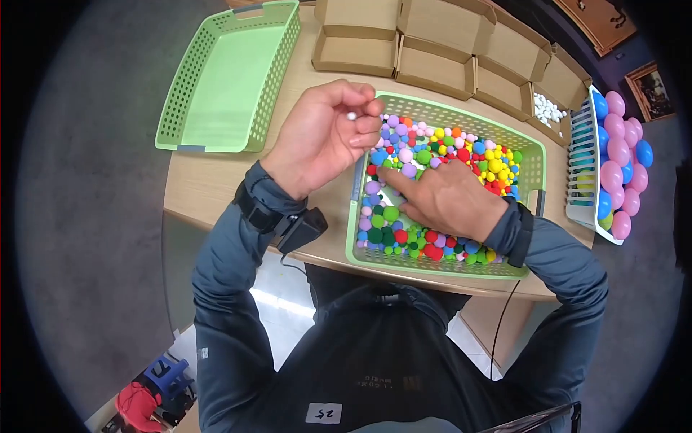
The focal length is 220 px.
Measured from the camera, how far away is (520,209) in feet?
0.68

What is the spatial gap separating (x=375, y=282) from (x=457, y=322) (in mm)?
951

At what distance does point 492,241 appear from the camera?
222 millimetres

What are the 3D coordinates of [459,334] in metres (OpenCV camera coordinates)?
(0.629, 0.693, 1.071)

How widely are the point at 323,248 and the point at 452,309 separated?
43.8cm

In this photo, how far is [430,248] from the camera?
0.34 m

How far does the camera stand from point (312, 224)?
0.751 feet

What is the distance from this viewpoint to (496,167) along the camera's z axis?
1.078 feet

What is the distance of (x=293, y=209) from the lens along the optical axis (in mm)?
218

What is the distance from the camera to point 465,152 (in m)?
0.35

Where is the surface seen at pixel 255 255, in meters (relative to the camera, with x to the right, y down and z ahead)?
(-0.117, 0.046, 0.246)

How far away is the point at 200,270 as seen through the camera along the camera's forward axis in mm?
243

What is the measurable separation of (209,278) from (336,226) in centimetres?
23.0

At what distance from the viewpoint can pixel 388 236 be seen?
36.1 centimetres

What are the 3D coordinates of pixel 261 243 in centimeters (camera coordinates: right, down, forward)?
(-10.6, 3.0, 24.1)
